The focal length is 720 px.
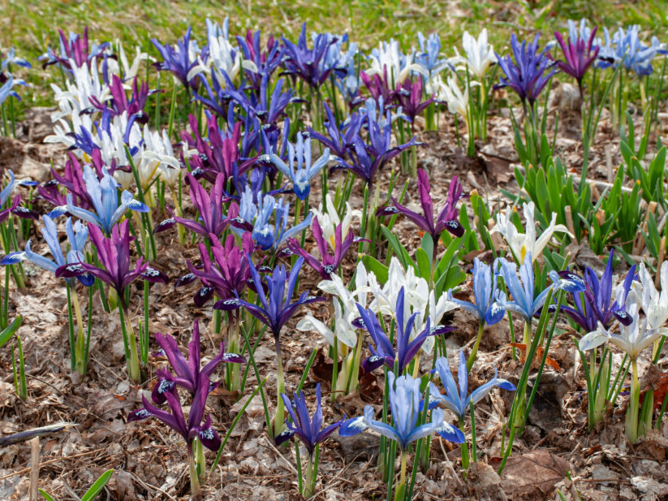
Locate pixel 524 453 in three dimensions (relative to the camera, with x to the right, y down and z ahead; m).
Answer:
(0.56, 0.60, 2.14)

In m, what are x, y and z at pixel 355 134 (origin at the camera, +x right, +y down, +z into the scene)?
(0.09, -0.45, 2.83)

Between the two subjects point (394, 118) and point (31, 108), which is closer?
point (394, 118)

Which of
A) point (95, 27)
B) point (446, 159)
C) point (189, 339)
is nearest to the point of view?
point (189, 339)

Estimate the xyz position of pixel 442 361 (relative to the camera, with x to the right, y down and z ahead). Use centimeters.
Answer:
(27, 27, 178)

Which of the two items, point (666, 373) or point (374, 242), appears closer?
point (666, 373)

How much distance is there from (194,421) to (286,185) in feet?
5.98

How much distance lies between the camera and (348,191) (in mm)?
3055

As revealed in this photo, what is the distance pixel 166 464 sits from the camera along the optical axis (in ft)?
7.01

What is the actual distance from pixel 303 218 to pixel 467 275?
2.67 ft

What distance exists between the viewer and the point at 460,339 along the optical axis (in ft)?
8.70

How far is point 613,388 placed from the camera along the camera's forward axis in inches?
84.6

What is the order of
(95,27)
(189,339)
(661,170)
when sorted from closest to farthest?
(189,339) → (661,170) → (95,27)

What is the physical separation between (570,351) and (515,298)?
0.52 metres

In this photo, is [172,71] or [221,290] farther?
[172,71]

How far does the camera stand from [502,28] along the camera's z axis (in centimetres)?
544

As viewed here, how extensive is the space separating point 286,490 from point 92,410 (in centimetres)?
70

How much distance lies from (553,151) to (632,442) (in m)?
1.97

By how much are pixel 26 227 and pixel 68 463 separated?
1.23m

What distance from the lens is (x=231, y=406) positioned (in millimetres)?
2293

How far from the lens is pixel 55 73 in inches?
181

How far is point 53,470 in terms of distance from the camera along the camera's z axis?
6.91ft

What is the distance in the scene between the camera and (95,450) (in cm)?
217
